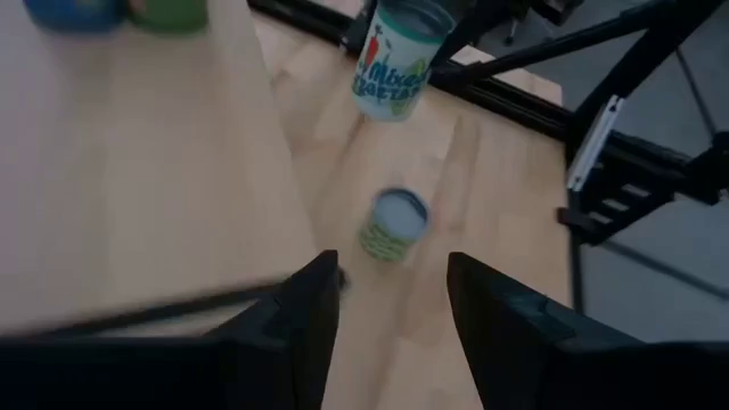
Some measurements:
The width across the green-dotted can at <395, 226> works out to 5.6 cm.
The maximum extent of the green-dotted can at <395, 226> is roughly 8.2 cm.
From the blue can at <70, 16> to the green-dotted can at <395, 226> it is 32.2 cm.
